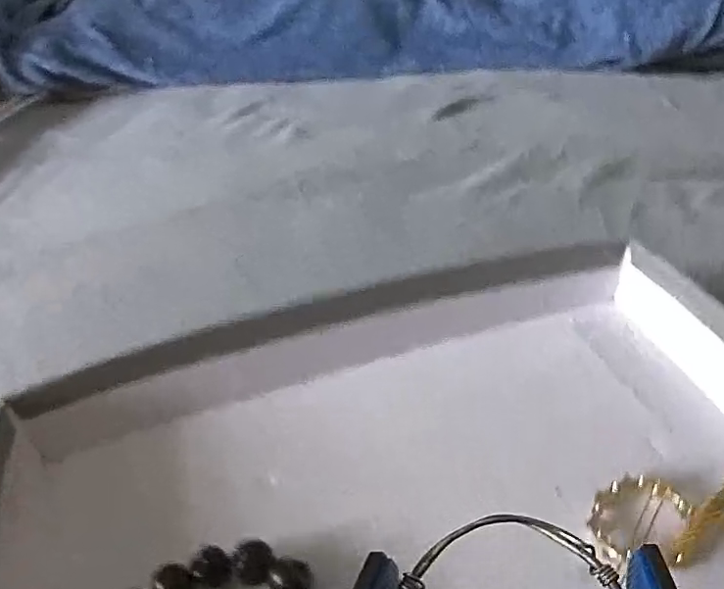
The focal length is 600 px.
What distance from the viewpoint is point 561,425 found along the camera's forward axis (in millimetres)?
217

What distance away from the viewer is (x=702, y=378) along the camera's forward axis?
22.7cm

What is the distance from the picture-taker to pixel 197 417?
242 mm

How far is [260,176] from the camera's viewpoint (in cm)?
47.0

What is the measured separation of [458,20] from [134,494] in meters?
0.824

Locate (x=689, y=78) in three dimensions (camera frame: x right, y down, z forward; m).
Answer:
(0.477, -0.362, 0.804)

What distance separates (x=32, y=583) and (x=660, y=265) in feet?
0.955

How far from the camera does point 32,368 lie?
294 mm

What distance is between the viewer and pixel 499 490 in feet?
0.642

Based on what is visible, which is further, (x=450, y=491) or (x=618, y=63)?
(x=618, y=63)

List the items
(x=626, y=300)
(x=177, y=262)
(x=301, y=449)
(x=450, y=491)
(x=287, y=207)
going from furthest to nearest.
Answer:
(x=287, y=207) > (x=177, y=262) > (x=626, y=300) > (x=301, y=449) > (x=450, y=491)

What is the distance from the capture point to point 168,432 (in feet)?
0.775

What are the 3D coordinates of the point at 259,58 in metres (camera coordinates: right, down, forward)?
(-0.165, -0.348, 0.839)

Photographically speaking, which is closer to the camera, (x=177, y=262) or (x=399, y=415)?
(x=399, y=415)

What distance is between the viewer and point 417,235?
1.207 ft

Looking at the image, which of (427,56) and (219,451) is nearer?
(219,451)

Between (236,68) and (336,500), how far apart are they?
2.558ft

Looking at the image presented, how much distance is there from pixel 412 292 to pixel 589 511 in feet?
0.373

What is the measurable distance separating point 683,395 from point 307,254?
0.224 m

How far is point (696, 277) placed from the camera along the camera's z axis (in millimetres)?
311

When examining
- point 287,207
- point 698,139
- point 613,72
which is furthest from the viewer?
point 613,72

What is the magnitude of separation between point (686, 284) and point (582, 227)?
0.136m

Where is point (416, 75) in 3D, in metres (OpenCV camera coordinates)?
(0.062, -0.308, 0.812)
